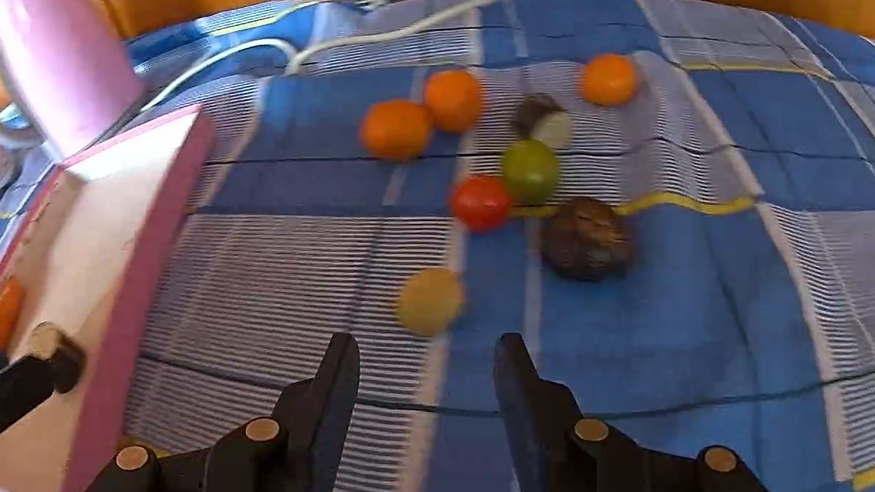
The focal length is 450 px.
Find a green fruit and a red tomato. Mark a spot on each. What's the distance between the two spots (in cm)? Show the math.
Green fruit: pixel (529, 163), depth ≈ 21.2 cm
Red tomato: pixel (480, 202), depth ≈ 20.7 cm
Difference across the image ≈ 3.1 cm
Depth difference = 21.2 - 20.7 = 0.5 cm
Straight-line distance = sqrt(difference across the image^2 + depth difference^2) = sqrt(3.1^2 + 0.5^2) = 3.1 cm
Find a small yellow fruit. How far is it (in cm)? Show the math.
Location: (428, 303)
Edges: (411, 331), (450, 269)
Size in the image = sqrt((450 - 411)^2 + (331 - 269)^2) = 73 px
True size ≈ 3.0 cm
Distance = focal length * true size / size in the image = 450 * 3.0 / 73 = 18.5 cm
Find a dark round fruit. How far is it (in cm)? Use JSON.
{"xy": [585, 234], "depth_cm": 18.1}
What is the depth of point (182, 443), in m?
0.16
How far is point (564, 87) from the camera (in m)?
0.29
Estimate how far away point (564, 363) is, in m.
0.16
